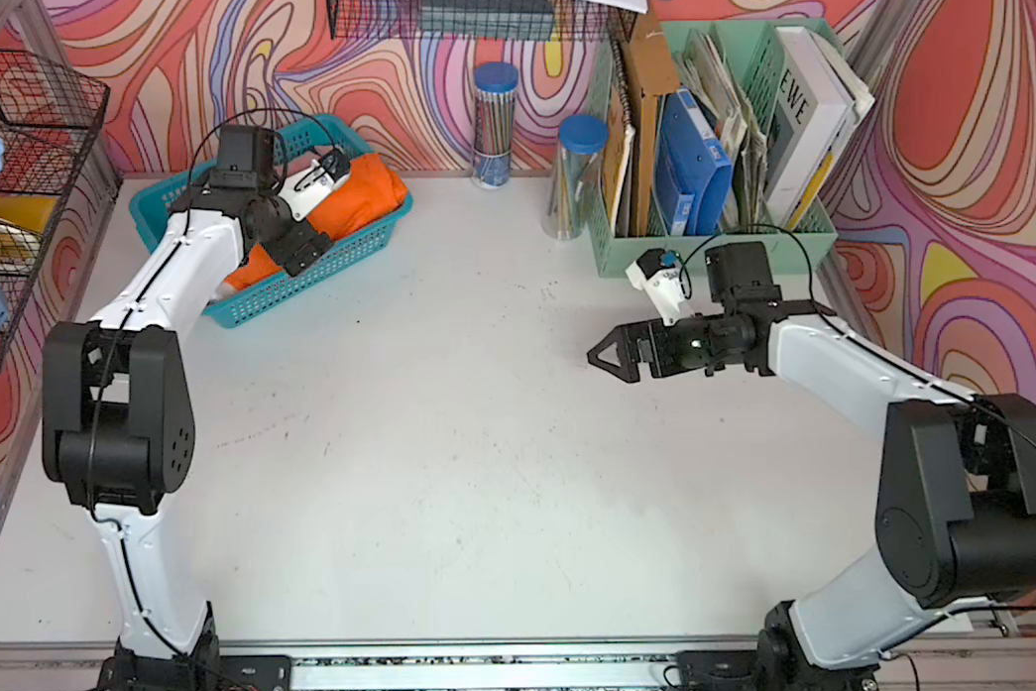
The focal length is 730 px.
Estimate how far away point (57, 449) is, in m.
0.522
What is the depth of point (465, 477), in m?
0.906
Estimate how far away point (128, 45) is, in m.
1.067
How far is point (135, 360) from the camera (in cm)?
51.1
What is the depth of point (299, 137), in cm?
117.8
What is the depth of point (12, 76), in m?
0.956
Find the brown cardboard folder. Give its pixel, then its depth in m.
(649, 56), 0.903 m
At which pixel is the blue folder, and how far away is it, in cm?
(695, 172), 97.2 cm
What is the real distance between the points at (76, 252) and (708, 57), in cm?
100.2
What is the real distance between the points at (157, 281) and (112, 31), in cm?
62.2
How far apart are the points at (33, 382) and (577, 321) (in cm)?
78.1
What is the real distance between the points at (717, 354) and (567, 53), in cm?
52.7
